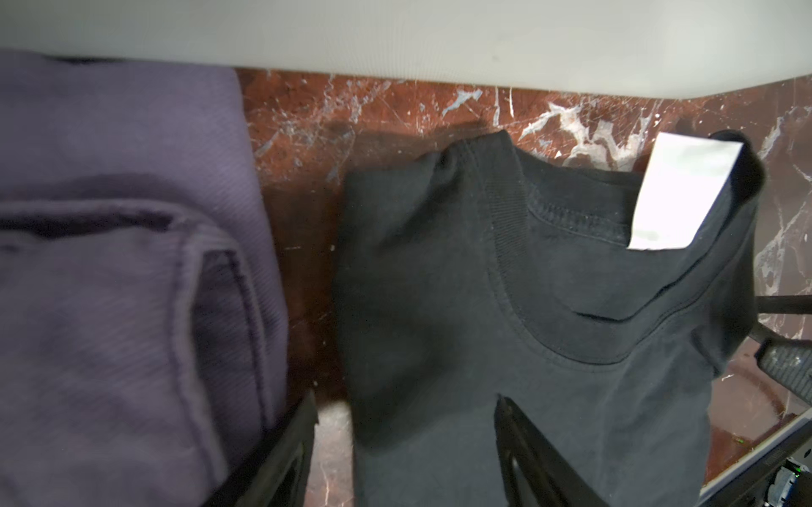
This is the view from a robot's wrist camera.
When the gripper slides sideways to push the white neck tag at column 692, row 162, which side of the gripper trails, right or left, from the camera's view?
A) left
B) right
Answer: A
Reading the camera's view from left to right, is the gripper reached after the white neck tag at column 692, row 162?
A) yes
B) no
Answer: B
